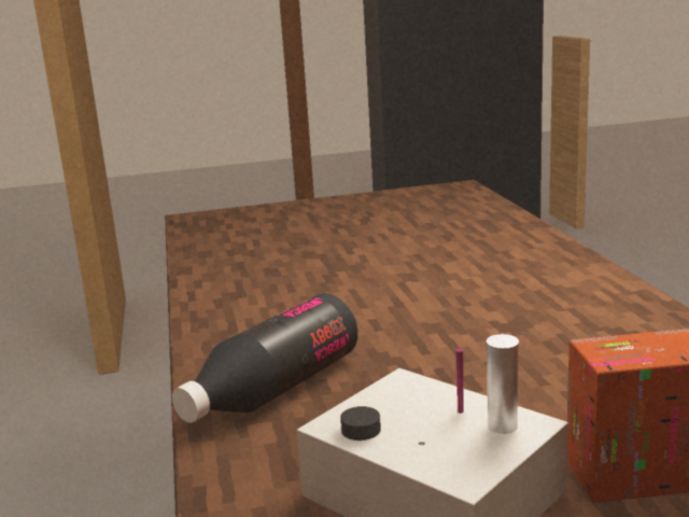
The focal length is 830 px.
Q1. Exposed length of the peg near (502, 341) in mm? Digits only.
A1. 63

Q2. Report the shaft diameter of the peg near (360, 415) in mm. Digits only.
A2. 27

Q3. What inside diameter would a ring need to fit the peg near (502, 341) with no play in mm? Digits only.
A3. 20

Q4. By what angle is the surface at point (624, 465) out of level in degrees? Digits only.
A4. 90

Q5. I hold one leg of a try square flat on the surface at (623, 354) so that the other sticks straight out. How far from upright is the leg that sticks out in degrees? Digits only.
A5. 0

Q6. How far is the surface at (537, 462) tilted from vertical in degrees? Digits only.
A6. 0

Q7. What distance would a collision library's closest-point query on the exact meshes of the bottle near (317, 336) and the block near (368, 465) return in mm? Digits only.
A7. 99

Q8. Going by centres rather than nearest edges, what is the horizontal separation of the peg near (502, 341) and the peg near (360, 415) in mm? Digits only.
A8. 96

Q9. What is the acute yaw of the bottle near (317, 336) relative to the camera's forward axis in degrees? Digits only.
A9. 40

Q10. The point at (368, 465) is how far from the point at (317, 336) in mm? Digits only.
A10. 217

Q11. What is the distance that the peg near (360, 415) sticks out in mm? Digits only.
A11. 11

